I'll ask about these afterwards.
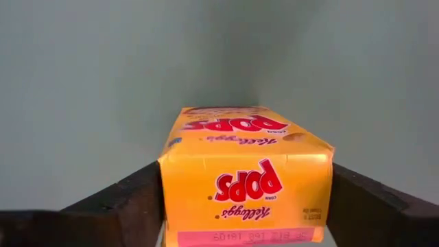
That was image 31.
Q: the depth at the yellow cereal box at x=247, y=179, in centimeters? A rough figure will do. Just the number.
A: 8
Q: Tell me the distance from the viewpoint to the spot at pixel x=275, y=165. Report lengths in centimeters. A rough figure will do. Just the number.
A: 8
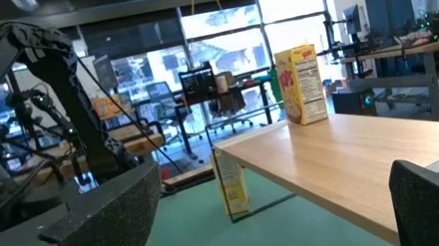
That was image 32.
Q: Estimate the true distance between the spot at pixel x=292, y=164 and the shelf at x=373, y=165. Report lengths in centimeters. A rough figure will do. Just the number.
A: 9
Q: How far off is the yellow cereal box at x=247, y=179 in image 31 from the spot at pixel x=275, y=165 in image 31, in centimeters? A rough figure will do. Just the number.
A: 1
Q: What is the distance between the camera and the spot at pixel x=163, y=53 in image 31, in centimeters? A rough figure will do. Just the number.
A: 19
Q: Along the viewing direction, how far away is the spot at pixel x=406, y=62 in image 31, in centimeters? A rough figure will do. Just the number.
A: 21
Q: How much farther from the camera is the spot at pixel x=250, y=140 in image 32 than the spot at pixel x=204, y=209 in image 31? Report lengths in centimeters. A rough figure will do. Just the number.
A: 44
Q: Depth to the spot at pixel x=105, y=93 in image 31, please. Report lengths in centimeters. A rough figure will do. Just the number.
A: 19
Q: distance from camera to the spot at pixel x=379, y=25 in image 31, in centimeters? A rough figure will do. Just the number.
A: 20
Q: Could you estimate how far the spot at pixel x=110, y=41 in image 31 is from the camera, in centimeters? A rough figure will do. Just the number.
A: 18
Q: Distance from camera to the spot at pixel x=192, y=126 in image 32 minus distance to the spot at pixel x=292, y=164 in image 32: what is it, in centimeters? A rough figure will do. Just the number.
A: 457
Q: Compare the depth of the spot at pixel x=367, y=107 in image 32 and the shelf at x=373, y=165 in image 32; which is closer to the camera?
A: shelf at x=373, y=165 in image 32
